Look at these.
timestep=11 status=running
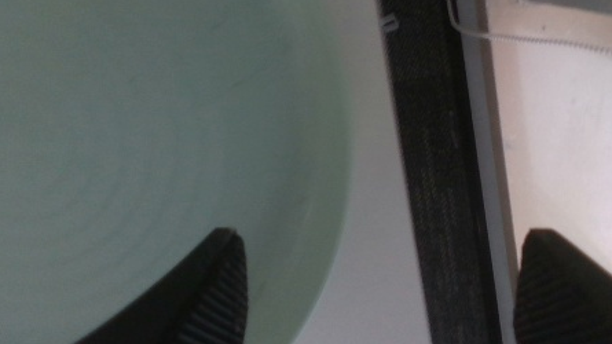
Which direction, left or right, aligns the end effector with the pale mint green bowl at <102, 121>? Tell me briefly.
It's left for the pale mint green bowl at <102, 121>.

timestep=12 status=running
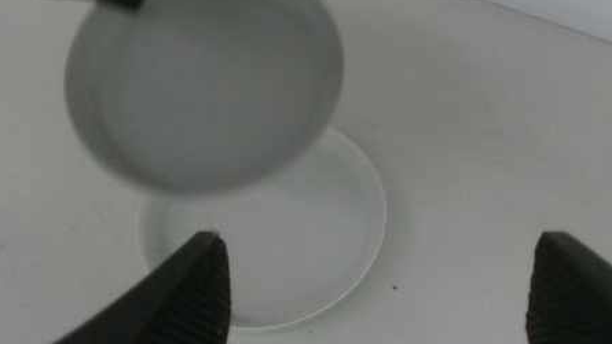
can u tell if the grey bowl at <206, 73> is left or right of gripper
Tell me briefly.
I'm going with left.

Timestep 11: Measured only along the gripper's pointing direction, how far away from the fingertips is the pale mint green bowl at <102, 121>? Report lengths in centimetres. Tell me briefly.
It's 6.2 cm.

